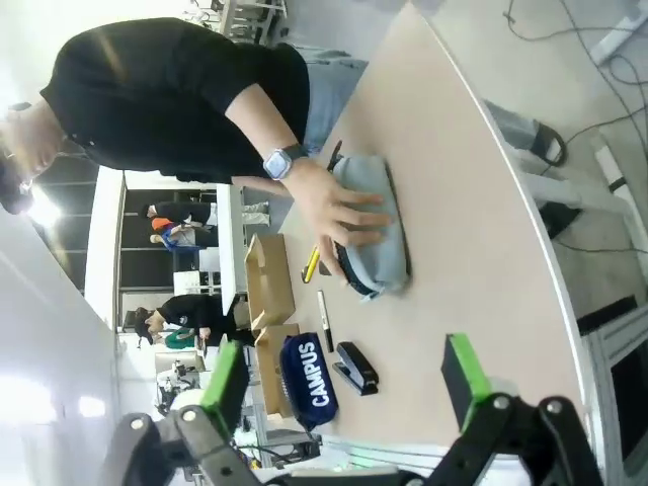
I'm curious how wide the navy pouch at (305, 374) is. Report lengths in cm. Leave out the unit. 9.8
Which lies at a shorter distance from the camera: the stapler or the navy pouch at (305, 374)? stapler
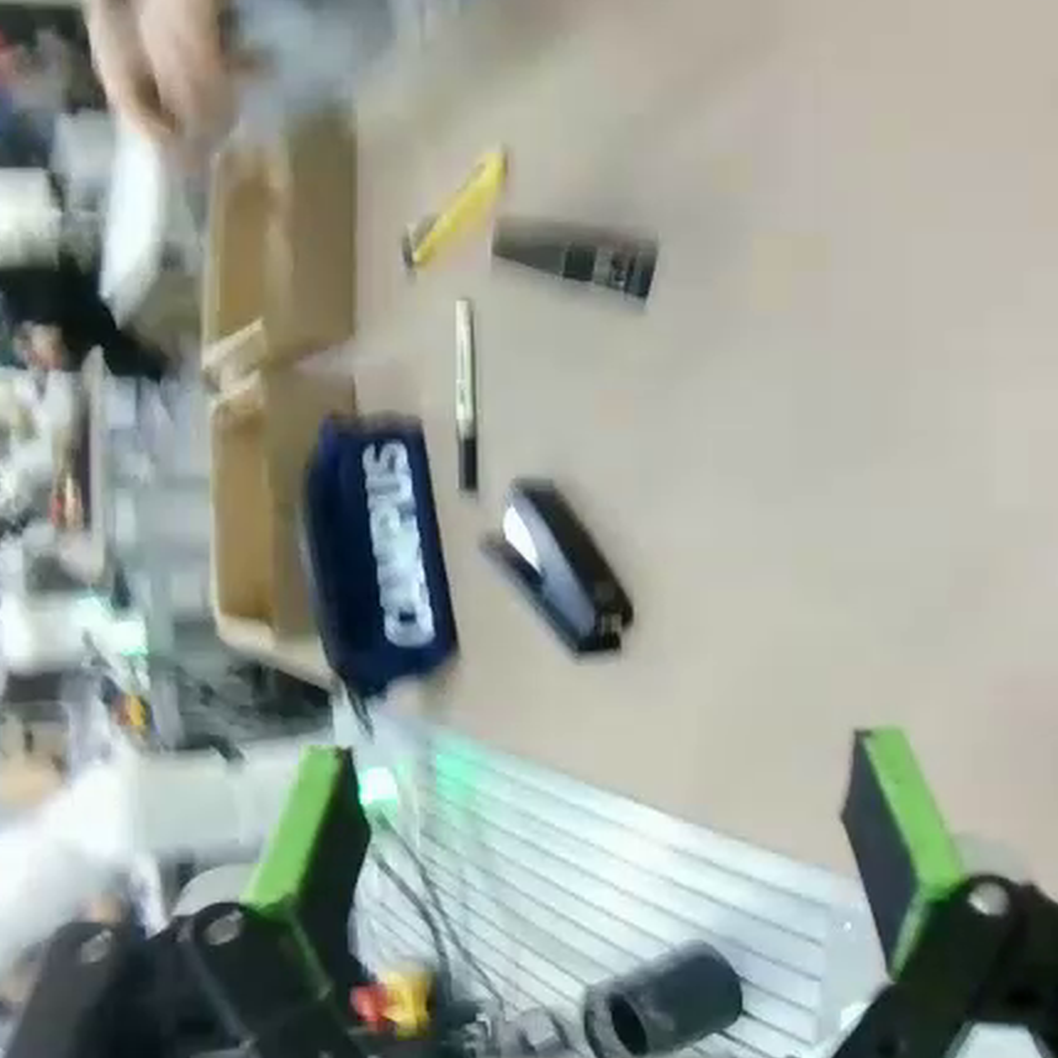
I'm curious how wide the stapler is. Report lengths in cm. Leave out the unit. 5.2
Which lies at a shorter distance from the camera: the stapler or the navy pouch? stapler
